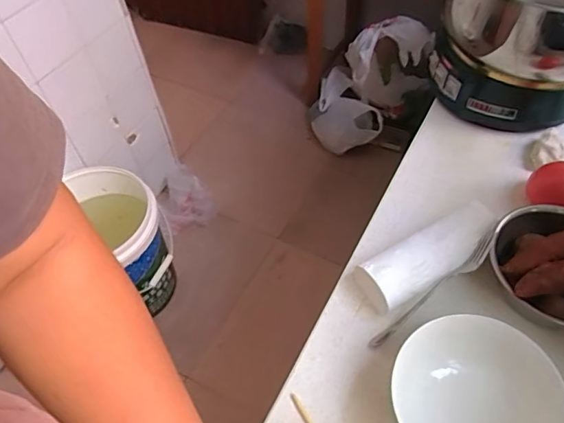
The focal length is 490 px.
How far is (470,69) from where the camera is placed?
696 mm

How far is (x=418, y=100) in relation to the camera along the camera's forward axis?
1.72 metres

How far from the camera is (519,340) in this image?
1.485ft

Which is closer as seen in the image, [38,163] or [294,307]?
[38,163]

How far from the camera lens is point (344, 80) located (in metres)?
1.86

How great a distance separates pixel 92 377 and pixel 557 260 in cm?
47.6

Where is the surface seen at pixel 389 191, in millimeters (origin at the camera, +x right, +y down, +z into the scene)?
(148, -28, 657)

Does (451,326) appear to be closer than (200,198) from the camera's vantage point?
Yes

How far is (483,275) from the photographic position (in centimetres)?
53.0

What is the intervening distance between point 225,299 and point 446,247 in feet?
3.46

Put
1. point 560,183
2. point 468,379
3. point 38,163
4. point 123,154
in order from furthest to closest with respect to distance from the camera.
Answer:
point 123,154
point 560,183
point 468,379
point 38,163

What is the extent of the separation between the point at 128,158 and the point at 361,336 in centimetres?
124.0

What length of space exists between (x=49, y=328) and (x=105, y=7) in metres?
1.22

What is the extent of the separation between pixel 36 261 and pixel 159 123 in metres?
1.35

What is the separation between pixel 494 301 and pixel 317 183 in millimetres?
1395

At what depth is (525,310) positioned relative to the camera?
1.725 feet

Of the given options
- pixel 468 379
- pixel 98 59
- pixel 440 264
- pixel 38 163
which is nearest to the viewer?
pixel 38 163

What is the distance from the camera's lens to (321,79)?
6.461 ft

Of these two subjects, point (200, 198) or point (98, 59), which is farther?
point (200, 198)

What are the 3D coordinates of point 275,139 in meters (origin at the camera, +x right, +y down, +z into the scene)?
(-0.025, -0.301, 2.037)

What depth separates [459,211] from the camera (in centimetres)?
60.2

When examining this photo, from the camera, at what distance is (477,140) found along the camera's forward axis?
28.85 inches

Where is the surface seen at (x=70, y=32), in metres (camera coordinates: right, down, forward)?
(-0.541, -0.459, 1.279)
